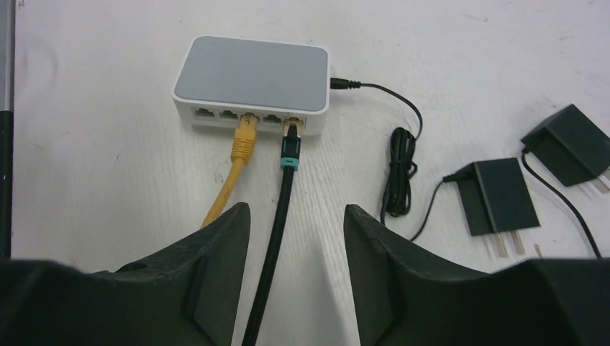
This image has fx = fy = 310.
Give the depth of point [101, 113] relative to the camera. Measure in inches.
About 9.2 inches from the camera.
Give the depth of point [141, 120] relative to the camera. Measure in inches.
About 9.2 inches from the camera.
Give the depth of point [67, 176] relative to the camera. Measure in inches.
About 8.6 inches from the camera.
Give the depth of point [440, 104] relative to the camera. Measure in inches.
About 9.8 inches from the camera.
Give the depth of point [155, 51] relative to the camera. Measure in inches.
About 9.9 inches from the camera.
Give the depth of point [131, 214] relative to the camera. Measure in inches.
About 8.3 inches from the camera.
